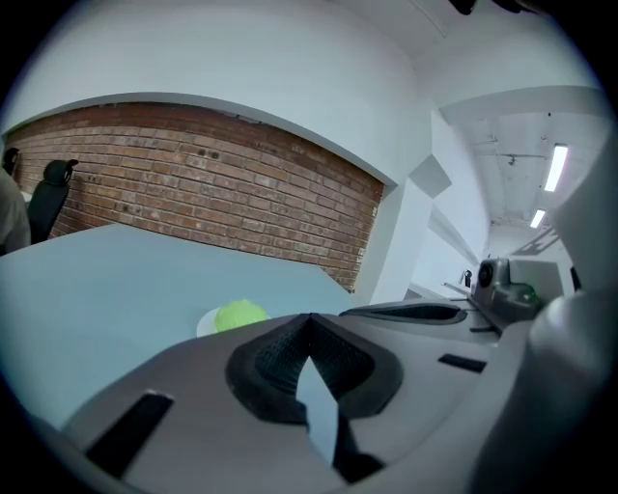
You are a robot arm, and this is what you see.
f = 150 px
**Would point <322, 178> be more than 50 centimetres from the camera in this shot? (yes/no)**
yes

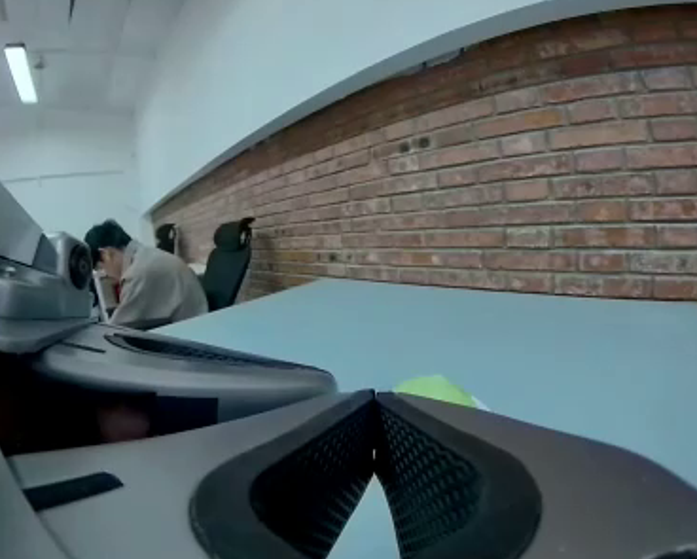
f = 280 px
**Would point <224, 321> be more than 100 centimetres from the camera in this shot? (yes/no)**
no

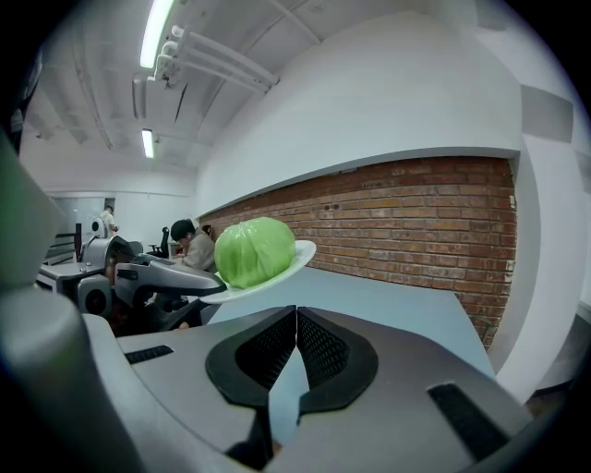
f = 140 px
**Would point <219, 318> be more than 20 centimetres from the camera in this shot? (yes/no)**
yes

